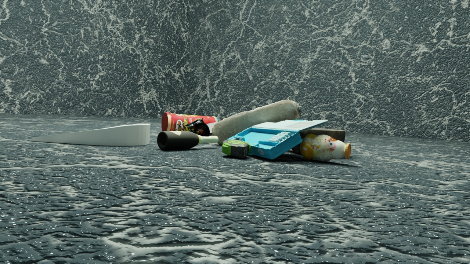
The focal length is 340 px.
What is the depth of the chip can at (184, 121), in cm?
135.8
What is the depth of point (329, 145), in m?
0.745
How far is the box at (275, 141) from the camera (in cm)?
84.8
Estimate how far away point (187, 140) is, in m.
0.851
